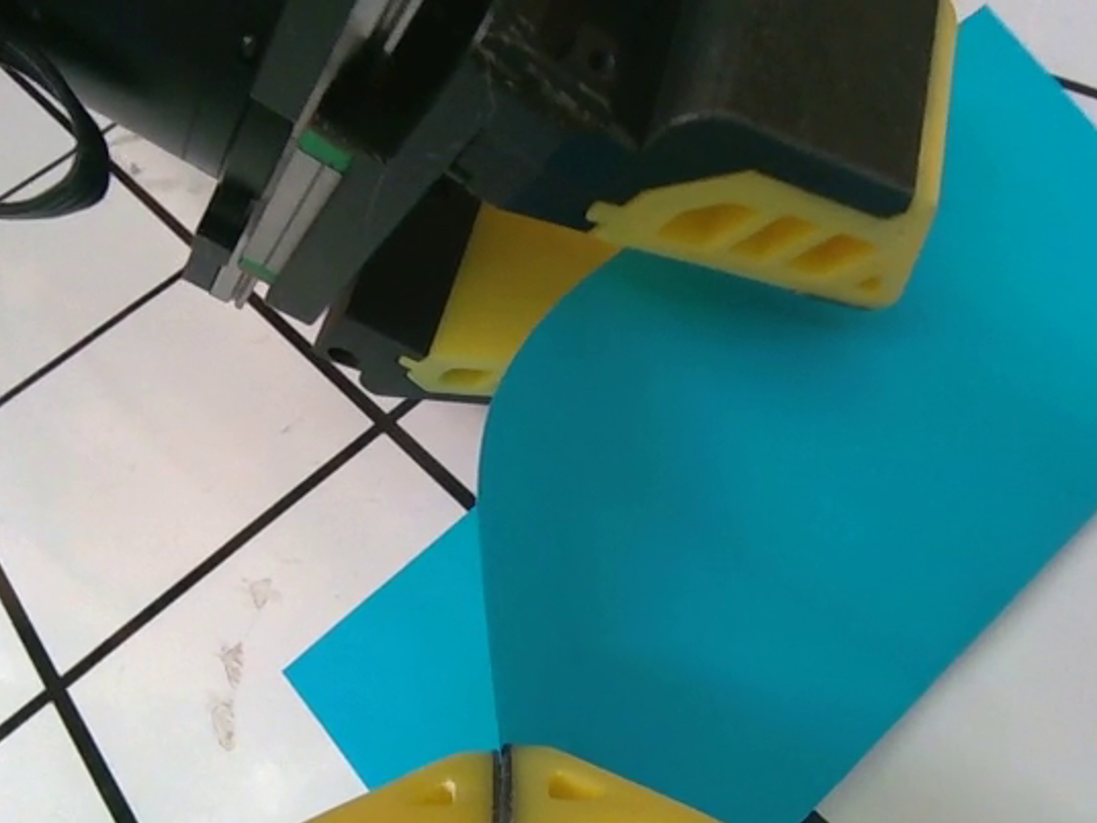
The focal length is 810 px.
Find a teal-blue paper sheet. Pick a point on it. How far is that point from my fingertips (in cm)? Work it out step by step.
Where the fingertips would meet: pixel (504, 798), depth ≈ 9.3 cm
Teal-blue paper sheet: pixel (766, 500), depth ≈ 14.4 cm
Ahead = object depth − fingertip depth = 14.4 − 9.3 = 5.1 cm
Right of the fingertips ≈ 4.8 cm
Down from the fingertips ≈ -3.4 cm
Distance = √(ahead² + right² + down²) = √(5.1² + 4.8² + (-3.4)²) = 7.8 cm
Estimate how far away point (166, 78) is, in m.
0.10
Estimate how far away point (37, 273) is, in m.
0.27
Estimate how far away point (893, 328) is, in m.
0.16
